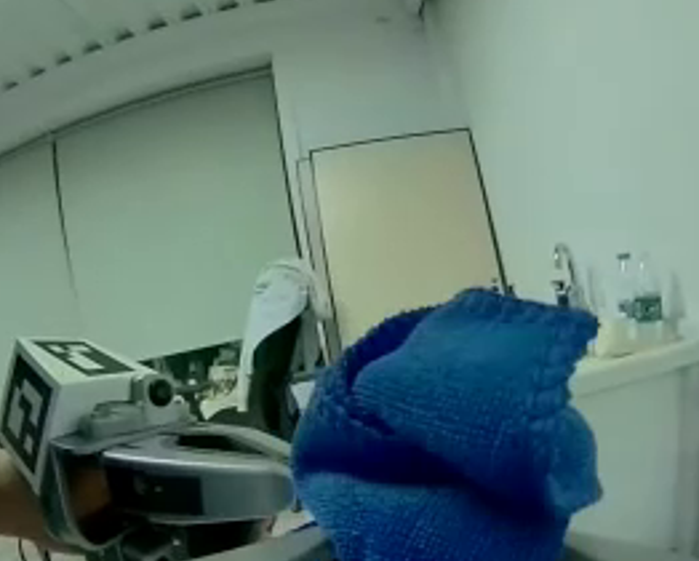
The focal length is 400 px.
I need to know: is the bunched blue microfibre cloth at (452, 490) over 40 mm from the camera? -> Yes
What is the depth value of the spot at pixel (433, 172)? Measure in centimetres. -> Approximately 228.0 cm
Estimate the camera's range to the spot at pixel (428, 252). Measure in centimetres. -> Approximately 225.7 cm
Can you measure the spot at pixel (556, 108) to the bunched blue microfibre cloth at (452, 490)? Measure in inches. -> Approximately 56.2 in
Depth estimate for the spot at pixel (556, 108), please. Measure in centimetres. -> Approximately 118.3 cm
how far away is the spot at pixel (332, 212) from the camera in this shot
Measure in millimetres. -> Approximately 2361 mm
